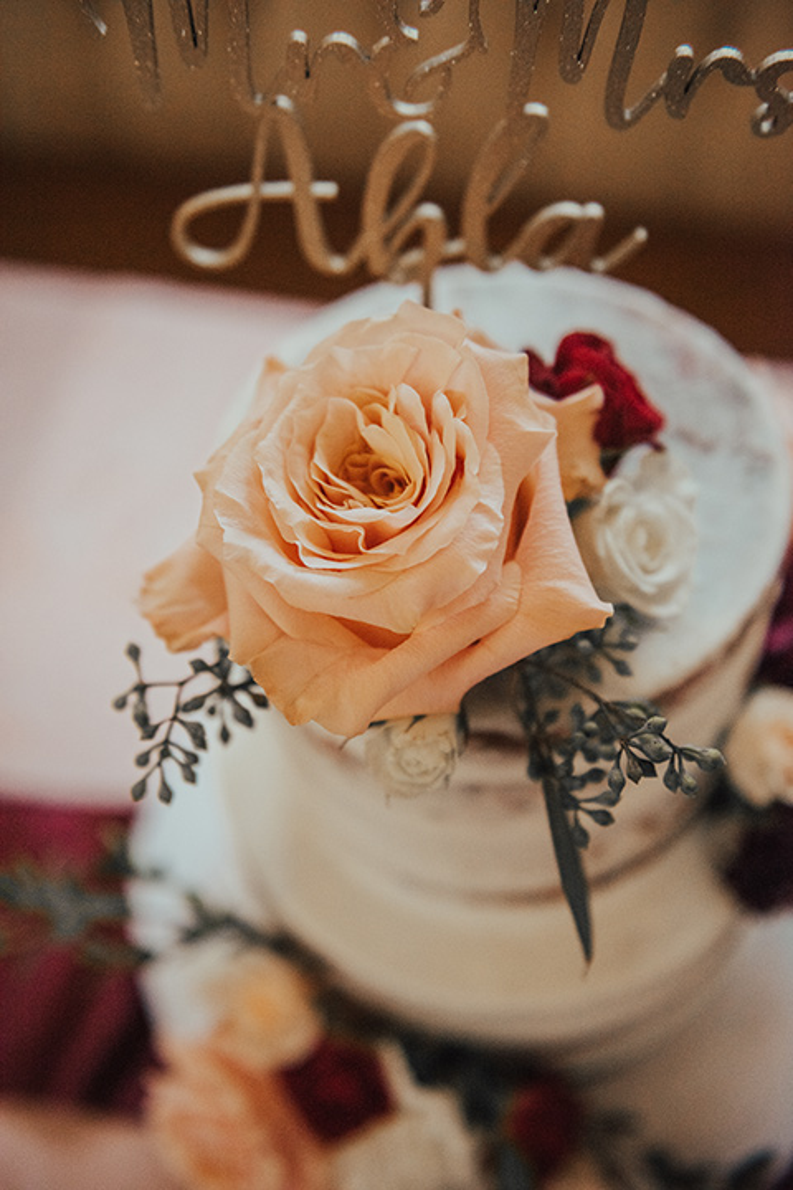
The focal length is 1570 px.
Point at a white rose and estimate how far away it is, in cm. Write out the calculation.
Position in the image: (641, 536)
Endpoints: (638, 610), (645, 450)
Apparent size = √((645 - 638)² + (610 - 450)²) = 160 px
Physical size ≈ 4.0 cm
Distance = focal length · physical size / apparent size = 1570 · 4.0 / 160 = 39.2 cm
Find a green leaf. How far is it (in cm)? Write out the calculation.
Position in the image: (569, 866)
Endpoints: (547, 779), (590, 961)
Apparent size = √((590 - 547)² + (961 - 779)²) = 187 px
Physical size ≈ 4.4 cm
Distance = focal length · physical size / apparent size = 1570 · 4.4 / 187 = 36.9 cm
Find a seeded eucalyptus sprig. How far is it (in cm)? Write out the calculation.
Position in the image: (593, 747)
Endpoints: (590, 956), (593, 632)
Apparent size = √((593 - 590)² + (956 - 632)²) = 324 px
Physical size ≈ 7.6 cm
Distance = focal length · physical size / apparent size = 1570 · 7.6 / 324 = 36.8 cm
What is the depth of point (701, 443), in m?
0.448
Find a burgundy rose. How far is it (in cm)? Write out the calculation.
Position in the image: (615, 384)
Endpoints: (529, 349), (655, 440)
Apparent size = √((655 - 529)² + (440 - 349)²) = 155 px
Physical size ≈ 3.8 cm
Distance = focal length · physical size / apparent size = 1570 · 3.8 / 155 = 38.5 cm
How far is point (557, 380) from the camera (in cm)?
38.0
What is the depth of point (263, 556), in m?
0.320
